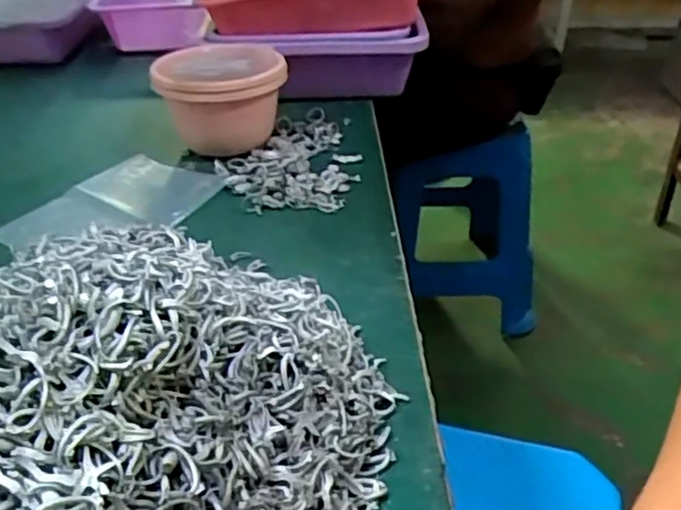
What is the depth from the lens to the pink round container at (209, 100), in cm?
78.8
